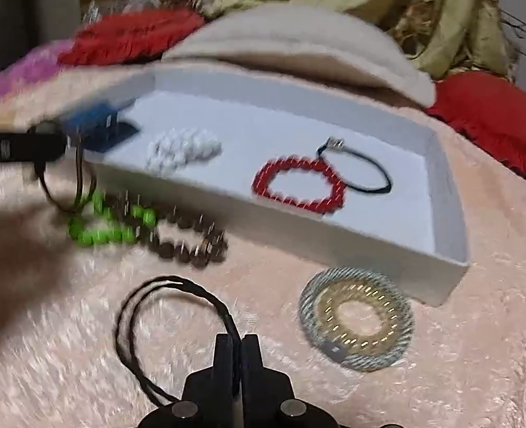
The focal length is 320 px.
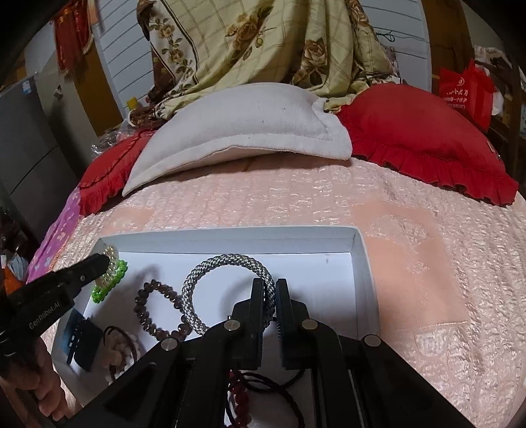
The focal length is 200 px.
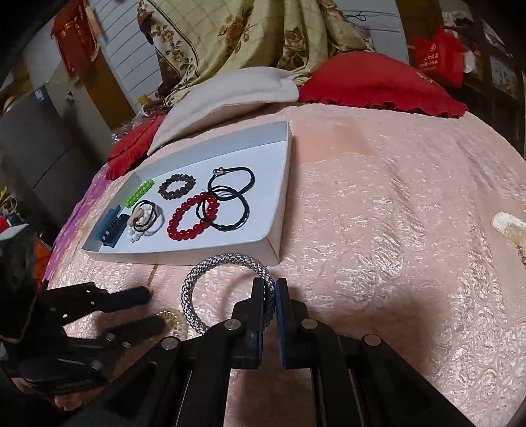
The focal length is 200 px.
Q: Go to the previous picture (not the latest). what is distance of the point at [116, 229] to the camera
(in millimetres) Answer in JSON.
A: {"answer_mm": 284}
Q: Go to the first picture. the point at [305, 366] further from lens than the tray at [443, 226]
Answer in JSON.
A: {"answer": false}
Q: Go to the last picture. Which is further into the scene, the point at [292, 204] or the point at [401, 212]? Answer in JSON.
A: {"answer": "point at [292, 204]"}
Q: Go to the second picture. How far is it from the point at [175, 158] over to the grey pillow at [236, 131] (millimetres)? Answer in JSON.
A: {"answer_mm": 120}
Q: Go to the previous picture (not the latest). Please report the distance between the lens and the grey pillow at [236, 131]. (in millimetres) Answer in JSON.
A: {"answer_mm": 262}
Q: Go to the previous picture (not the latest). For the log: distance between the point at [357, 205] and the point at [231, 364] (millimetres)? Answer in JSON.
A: {"answer_mm": 196}
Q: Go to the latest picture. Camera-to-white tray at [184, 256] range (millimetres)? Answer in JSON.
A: {"answer_mm": 164}
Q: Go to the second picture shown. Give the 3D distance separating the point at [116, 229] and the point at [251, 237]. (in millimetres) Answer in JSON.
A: {"answer_mm": 267}
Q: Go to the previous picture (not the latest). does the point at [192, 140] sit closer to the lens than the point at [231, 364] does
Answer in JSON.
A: {"answer": false}
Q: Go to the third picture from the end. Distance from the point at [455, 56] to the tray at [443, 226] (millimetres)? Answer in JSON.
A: {"answer_mm": 964}
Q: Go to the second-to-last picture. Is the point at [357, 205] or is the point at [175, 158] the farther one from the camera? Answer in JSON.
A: {"answer": "point at [175, 158]"}
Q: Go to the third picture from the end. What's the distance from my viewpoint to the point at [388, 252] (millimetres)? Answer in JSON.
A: {"answer_mm": 154}
